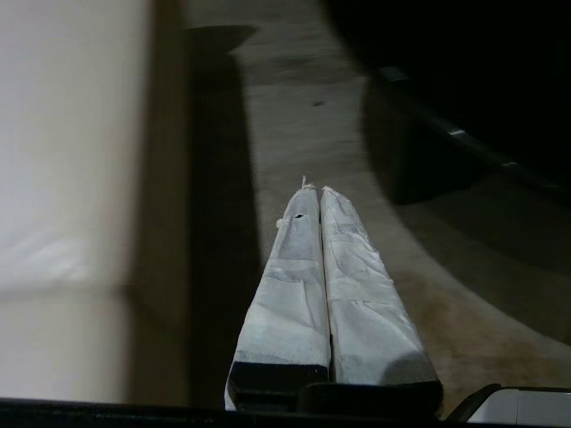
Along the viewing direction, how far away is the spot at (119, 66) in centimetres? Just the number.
45.2
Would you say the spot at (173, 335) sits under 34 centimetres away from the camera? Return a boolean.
false
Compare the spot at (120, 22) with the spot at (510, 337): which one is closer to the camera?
spot at (120, 22)
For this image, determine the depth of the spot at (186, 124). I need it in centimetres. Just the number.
73.2
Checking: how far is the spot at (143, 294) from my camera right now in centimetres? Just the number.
35.5
